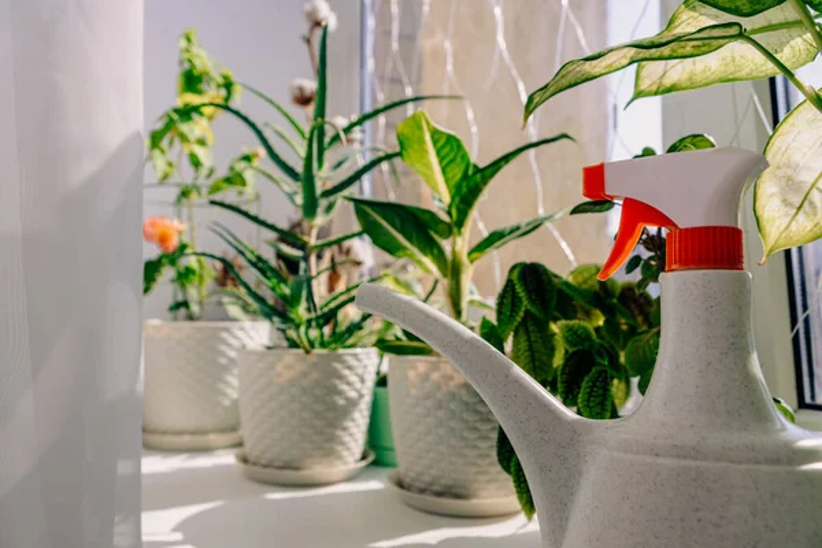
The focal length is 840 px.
Q: Figure out the length of the textured white pot @ (443, 432).
[a] 76 millimeters
[b] 142 millimeters
A: [b]
Q: Figure out the length of the houseplant foliage @ (317, 199).
[a] 592 millimeters
[b] 155 millimeters
[c] 242 millimeters
[d] 379 millimeters
A: [d]
Q: Figure out the length of the watering can spout.
[a] 97 millimeters
[b] 166 millimeters
A: [b]
Q: Measure the straight-line distance from the textured white pot @ (443, 432) to the watering can spout @ (507, 402).
[a] 539 millimeters
[b] 267 millimeters
A: [b]
Q: For my lab report, what is the width of the watering can spout?
[a] 17 millimeters
[b] 28 millimeters
A: [b]
Q: checking depth order, the textured white pot @ (443, 432) or the watering can spout nearer the camera?
[a] the textured white pot
[b] the watering can spout
A: [b]
